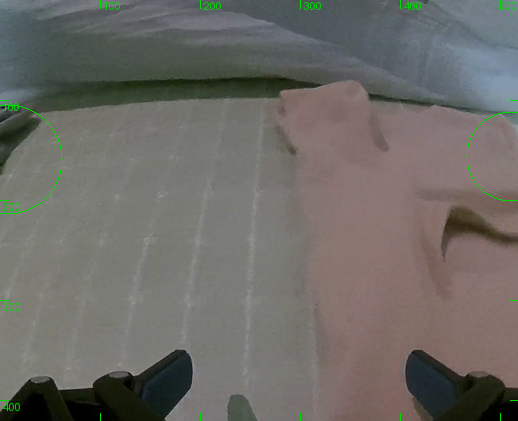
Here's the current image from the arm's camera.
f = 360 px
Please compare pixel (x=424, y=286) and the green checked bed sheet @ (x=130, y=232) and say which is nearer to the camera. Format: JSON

{"estimate": "pixel (x=424, y=286)"}

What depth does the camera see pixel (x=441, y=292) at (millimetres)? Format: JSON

{"estimate_mm": 203}

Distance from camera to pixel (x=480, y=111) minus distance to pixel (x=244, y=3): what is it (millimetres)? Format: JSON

{"estimate_mm": 67}

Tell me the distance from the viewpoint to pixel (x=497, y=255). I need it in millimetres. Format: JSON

{"estimate_mm": 223}

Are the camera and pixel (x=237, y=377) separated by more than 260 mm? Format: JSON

{"estimate": false}

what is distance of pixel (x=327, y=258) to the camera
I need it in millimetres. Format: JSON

{"estimate_mm": 222}

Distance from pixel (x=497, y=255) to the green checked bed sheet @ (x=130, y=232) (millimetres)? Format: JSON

{"estimate_mm": 273}

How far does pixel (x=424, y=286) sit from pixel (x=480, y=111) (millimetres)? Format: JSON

{"estimate_mm": 303}

